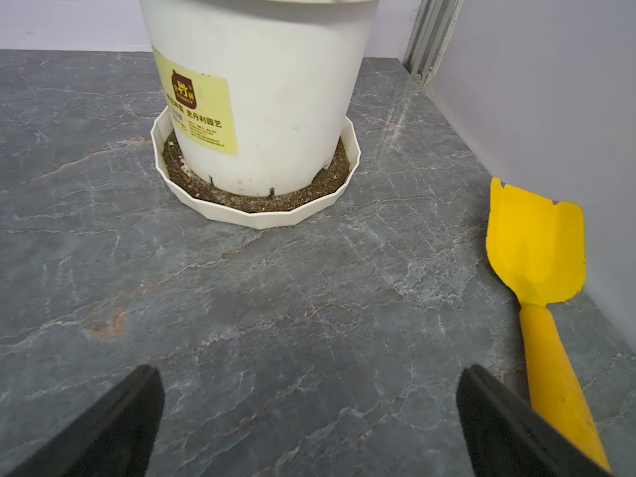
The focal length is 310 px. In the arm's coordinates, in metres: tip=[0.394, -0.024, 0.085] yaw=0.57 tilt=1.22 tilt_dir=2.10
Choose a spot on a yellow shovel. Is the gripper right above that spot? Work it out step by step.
Yellow shovel: at (535, 231)
Spot straight below the gripper: (291, 434)
Error right in the picture ≈ 0.179 m
Error up in the picture ≈ 0.122 m
Picture right, in the arm's axes = (cos(yaw), sin(yaw)) = (cos(0.57), sin(0.57)) = (0.842, 0.540)
Picture up, in the arm's axes = (-sin(yaw), cos(yaw)) = (-0.540, 0.842)
Move = error right × picture right + error up × picture up = 0.179 × (0.842, 0.540) + 0.122 × (-0.540, 0.842) = (0.085, 0.199) m
Goal = tip + move = (0.394, -0.024) + (0.085, 0.199) = (0.479, 0.175) m
Distance to move = √(0.085² + 0.199²) = 0.216 m
Lined up (within 0.02 m)? 0.216 ≥ 0.02, so no
